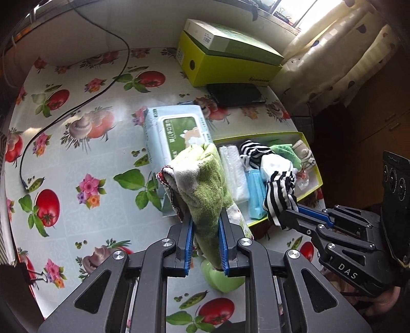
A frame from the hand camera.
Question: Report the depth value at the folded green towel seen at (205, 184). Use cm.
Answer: I'd say 10.0 centimetres.

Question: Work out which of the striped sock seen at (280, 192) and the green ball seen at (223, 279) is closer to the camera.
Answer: The striped sock is closer to the camera.

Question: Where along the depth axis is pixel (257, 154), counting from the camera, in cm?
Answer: About 28.4 centimetres from the camera.

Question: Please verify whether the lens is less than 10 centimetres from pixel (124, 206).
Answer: No.

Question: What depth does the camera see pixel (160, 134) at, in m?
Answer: It's 0.206 metres away.

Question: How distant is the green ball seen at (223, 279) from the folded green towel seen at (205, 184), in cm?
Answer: The distance is about 15.1 centimetres.

